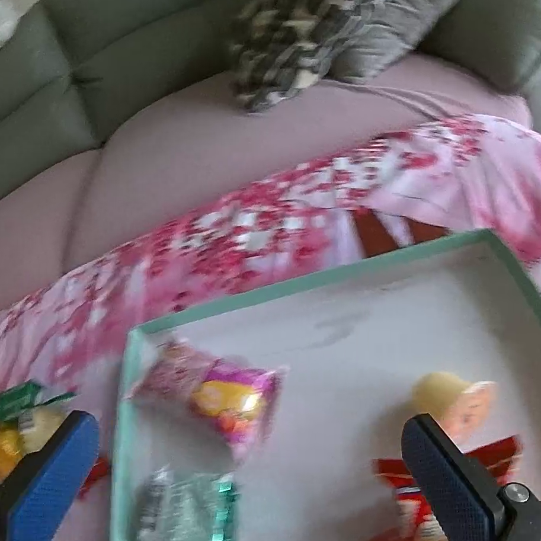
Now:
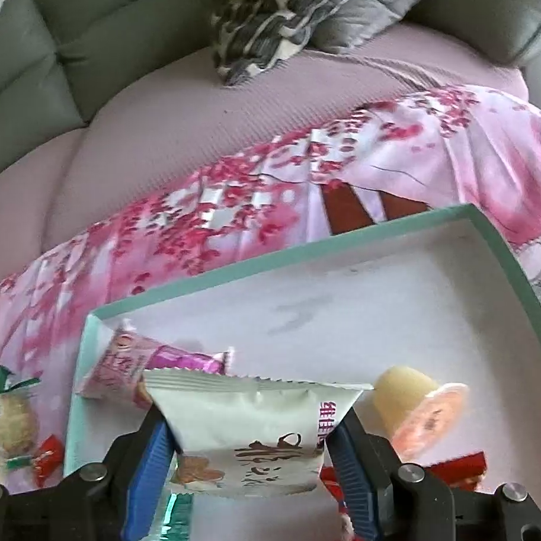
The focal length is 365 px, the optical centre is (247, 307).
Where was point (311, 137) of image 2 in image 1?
[335, 165]
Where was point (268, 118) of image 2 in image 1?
[290, 145]
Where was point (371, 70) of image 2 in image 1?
[386, 100]
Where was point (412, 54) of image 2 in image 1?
[423, 84]
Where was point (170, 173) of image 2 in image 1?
[195, 196]
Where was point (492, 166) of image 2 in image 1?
[503, 192]
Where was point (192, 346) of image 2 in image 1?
[240, 361]
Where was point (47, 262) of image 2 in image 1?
[74, 280]
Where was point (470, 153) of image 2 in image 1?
[482, 181]
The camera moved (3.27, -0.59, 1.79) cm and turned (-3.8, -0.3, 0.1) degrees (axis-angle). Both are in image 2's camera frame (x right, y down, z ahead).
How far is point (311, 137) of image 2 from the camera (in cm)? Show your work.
In image 1: (335, 165)
Lens distortion: too large to triangulate
Depth ~ 34.3 cm
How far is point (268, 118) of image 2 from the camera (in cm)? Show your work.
In image 1: (290, 145)
Lens distortion: too large to triangulate
Depth ~ 39.2 cm
